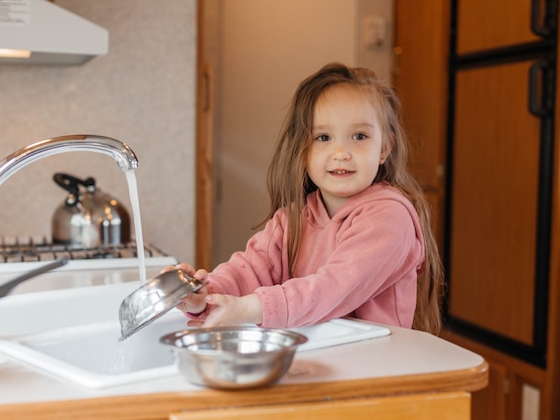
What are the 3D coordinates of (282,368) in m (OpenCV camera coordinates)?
(0.00, 0.16, 0.83)

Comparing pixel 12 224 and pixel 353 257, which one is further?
pixel 12 224

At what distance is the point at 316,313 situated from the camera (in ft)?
3.83

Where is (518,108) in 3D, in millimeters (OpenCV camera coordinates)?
(803, -343, 2765)

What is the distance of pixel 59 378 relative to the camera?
86 centimetres

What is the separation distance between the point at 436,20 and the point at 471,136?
514mm

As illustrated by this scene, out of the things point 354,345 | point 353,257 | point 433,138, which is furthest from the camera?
point 433,138

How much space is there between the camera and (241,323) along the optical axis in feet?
3.70

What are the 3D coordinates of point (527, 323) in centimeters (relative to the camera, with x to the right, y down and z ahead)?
(82, 38, 272)

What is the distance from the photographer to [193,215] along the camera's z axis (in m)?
2.54

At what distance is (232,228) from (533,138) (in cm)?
136

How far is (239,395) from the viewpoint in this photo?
0.82 m

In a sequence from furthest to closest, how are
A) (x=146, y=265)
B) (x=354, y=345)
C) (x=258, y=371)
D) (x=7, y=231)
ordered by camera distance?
(x=7, y=231) > (x=146, y=265) > (x=354, y=345) > (x=258, y=371)

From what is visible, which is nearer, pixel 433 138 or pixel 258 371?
pixel 258 371

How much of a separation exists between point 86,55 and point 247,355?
1500 mm

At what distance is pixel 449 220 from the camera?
3207 mm

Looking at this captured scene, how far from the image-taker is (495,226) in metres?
2.91

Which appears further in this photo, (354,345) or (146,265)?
(146,265)

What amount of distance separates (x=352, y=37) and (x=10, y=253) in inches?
83.3

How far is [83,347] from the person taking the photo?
1142mm

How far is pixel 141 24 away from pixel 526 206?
1.38 meters

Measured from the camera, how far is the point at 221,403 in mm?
820

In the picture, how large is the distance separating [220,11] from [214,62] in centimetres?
25
